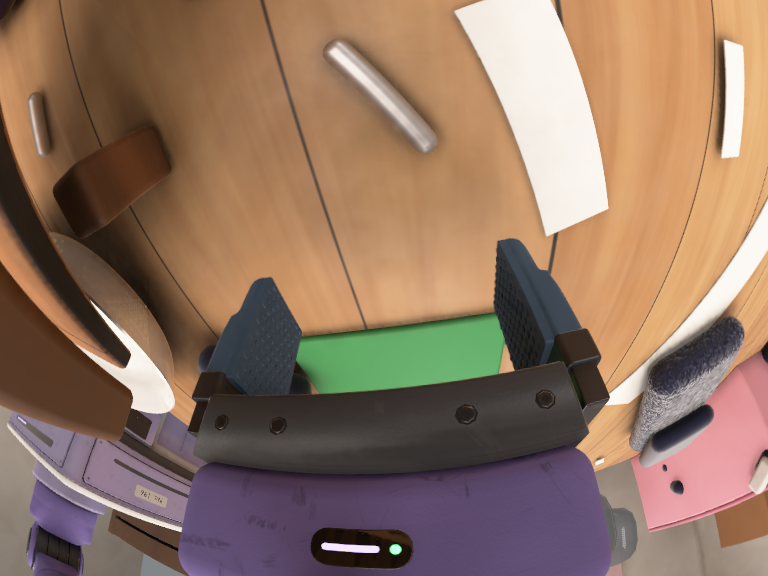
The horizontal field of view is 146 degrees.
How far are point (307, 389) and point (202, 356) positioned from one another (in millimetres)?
97

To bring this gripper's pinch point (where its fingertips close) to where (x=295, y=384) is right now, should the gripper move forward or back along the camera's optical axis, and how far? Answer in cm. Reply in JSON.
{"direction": "forward", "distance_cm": 11.1}

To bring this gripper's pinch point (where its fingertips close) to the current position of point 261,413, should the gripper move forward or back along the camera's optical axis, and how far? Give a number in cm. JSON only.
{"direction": "back", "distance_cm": 6.5}

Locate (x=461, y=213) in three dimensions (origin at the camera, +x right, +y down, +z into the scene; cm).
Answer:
(4.4, -4.3, 16.6)

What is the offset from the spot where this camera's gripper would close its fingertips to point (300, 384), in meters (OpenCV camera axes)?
(-0.074, 0.082, 0.114)

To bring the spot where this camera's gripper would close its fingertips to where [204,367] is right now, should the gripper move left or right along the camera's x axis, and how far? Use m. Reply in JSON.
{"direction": "left", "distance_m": 0.153}

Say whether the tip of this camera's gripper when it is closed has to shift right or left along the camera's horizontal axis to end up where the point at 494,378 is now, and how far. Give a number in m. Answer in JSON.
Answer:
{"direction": "right", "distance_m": 0.023}

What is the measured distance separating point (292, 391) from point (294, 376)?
0.049 ft

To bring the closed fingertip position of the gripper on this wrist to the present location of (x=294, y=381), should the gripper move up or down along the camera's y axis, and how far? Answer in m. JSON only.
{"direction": "down", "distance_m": 0.079}

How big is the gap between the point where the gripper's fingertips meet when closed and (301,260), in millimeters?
81

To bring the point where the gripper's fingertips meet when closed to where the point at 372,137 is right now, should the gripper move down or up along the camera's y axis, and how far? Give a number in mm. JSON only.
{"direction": "up", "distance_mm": 77}

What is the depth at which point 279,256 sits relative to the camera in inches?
7.34

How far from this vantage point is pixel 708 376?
22.3cm

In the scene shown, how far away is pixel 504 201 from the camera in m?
0.16

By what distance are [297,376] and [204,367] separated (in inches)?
3.26

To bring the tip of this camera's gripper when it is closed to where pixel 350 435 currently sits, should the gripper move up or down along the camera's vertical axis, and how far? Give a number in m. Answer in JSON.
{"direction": "down", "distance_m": 0.030}

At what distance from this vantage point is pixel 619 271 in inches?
7.47

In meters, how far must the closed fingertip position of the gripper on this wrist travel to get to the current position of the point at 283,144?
0.09

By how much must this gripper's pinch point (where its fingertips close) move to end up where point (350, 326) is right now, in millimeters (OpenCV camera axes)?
(-27, 28, 99)

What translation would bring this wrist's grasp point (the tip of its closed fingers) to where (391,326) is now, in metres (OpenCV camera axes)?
(0.004, 0.027, 0.095)
